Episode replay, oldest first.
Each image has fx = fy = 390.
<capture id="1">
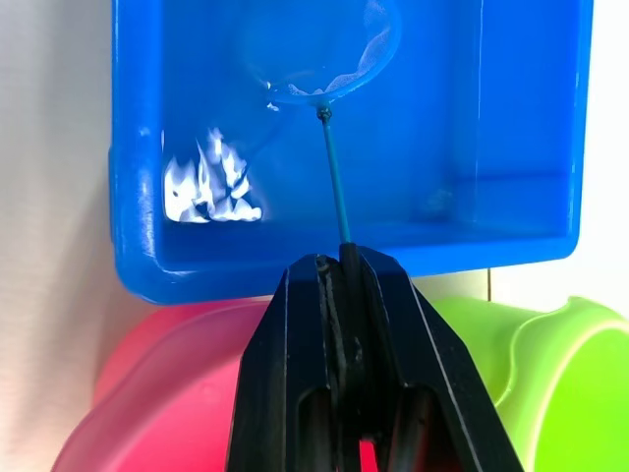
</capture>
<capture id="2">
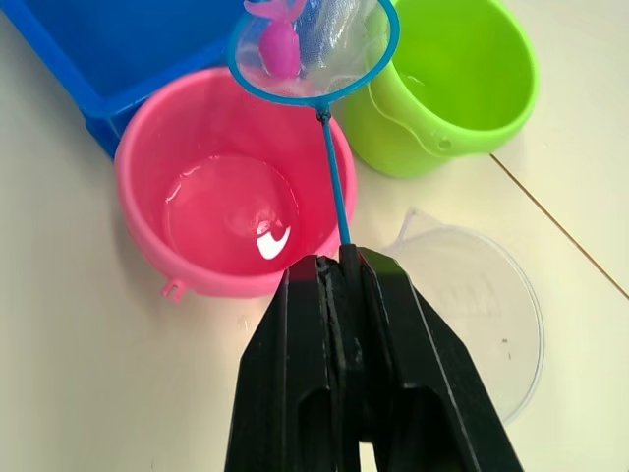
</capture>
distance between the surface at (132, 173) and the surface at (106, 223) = 8 cm
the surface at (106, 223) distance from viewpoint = 24 cm
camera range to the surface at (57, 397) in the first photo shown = 15 cm
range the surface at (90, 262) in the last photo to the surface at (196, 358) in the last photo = 9 cm
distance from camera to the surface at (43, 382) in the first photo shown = 15 cm
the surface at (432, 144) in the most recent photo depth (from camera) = 23 cm
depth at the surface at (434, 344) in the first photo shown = 6 cm
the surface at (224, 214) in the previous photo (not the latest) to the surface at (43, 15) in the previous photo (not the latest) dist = 10 cm
